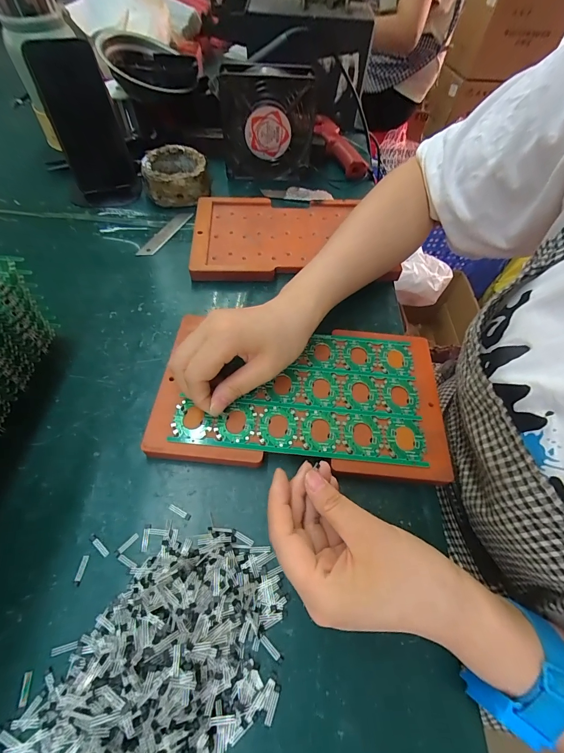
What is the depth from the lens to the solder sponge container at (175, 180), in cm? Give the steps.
Edge pixels: (141, 175), (209, 175)
True size across the line of sight ~ 9.1 cm
Size in the image = 209 - 141 = 68 px
Focal length ~ 330 px
Distance = focal length * true size / size in the image = 330 * 9.1 / 68 = 44.2 cm
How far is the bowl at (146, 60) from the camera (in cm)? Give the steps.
Edge pixels: (93, 42), (196, 87)
True size across the line of sight ~ 15.6 cm
Size in the image = sqrt((196 - 93)**2 + (87 - 42)**2) = 112 px
Distance = focal length * true size / size in the image = 330 * 15.6 / 112 = 46.0 cm
